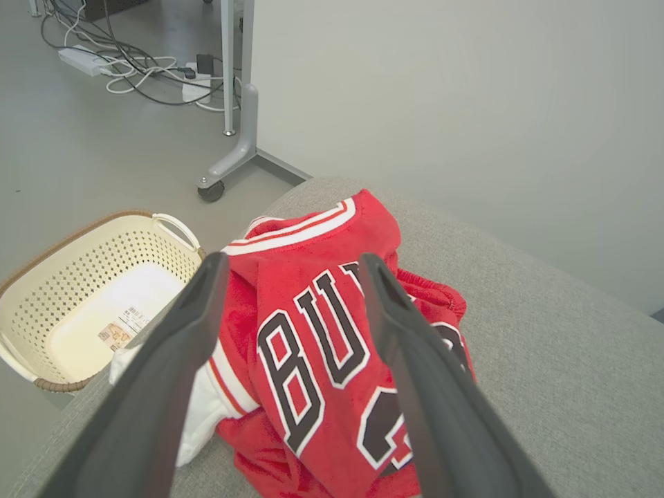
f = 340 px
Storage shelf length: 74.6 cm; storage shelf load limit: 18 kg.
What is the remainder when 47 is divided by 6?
The remainder when 47 is divided by 6 is 5.
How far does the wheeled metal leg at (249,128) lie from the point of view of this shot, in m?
About 0.895 m.
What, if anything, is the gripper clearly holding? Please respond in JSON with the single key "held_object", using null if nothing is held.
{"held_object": null}
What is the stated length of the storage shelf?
74.6 cm
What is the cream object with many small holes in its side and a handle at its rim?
A plastic basket
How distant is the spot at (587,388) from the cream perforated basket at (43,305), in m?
About 0.722 m.
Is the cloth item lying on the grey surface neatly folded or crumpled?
Loosely crumpled
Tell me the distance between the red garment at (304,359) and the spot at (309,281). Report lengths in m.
About 0.045 m.
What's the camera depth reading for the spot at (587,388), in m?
About 0.305 m.
